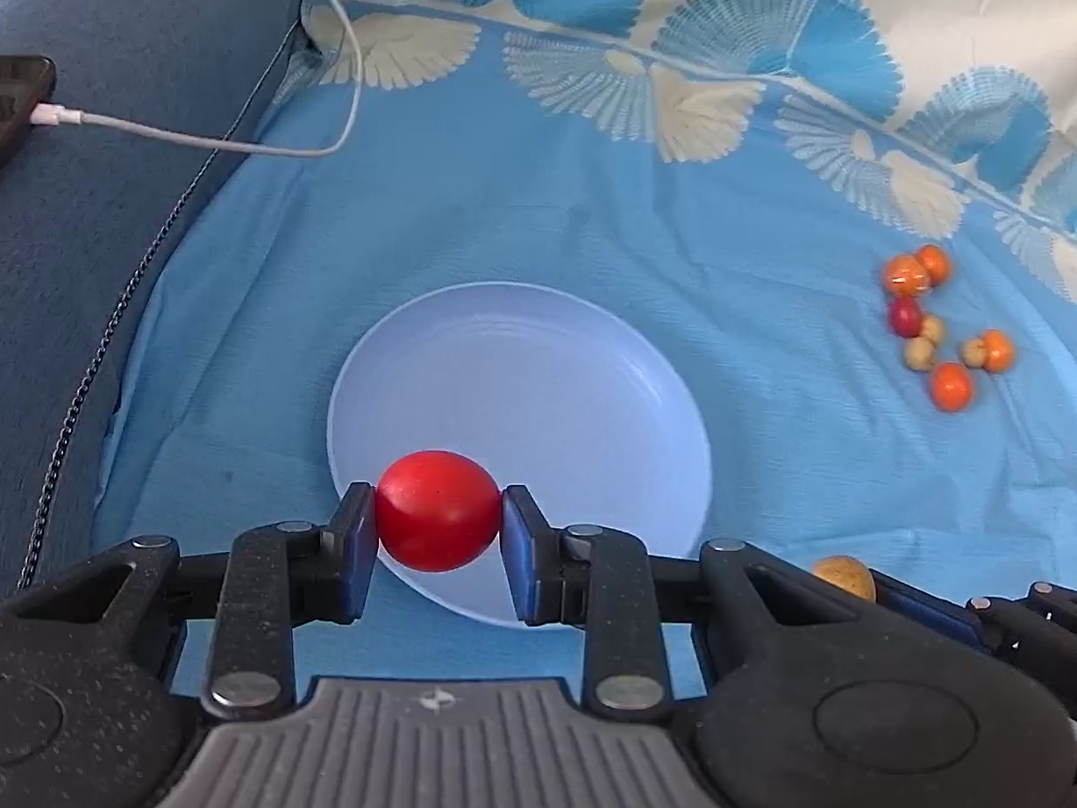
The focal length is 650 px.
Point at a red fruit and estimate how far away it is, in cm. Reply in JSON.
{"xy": [438, 505], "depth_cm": 14.5}
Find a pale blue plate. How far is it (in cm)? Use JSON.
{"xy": [531, 382], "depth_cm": 35.7}
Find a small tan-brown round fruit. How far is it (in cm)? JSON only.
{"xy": [921, 351], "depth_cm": 40.1}
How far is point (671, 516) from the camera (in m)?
0.309
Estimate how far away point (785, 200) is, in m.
0.505
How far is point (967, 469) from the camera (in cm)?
35.0
